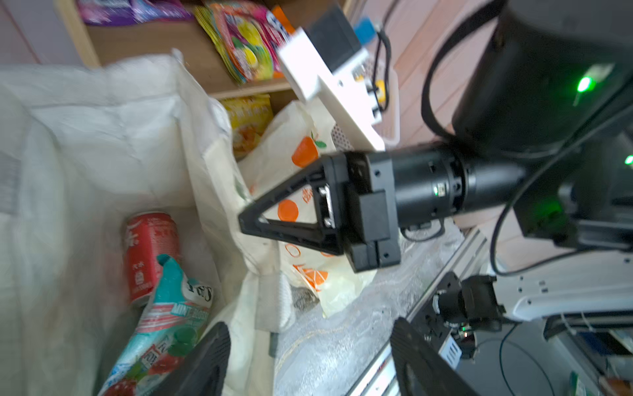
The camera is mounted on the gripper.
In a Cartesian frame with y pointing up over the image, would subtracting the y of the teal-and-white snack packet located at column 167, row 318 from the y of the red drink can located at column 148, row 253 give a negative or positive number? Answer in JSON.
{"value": "positive"}

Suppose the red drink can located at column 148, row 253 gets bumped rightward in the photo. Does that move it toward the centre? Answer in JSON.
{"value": "yes"}

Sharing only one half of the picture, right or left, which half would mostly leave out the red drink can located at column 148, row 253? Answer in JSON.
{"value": "right"}

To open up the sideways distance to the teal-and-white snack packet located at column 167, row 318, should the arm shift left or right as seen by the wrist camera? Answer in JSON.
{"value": "right"}

